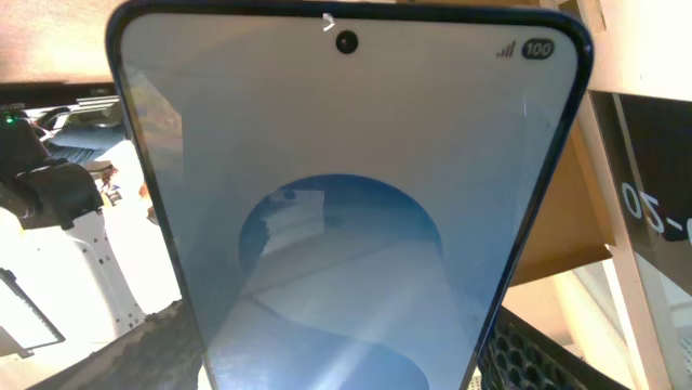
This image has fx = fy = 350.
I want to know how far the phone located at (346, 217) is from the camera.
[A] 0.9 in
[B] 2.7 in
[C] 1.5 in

[B] 2.7 in

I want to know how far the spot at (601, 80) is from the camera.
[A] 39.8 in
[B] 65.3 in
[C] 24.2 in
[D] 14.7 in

[C] 24.2 in

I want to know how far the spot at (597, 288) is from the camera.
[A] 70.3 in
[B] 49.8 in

[B] 49.8 in

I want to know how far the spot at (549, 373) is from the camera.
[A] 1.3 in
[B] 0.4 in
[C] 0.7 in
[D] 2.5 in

[D] 2.5 in

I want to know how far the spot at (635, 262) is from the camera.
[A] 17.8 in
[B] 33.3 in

[B] 33.3 in

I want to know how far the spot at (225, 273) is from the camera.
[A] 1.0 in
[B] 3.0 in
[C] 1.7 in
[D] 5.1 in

[B] 3.0 in

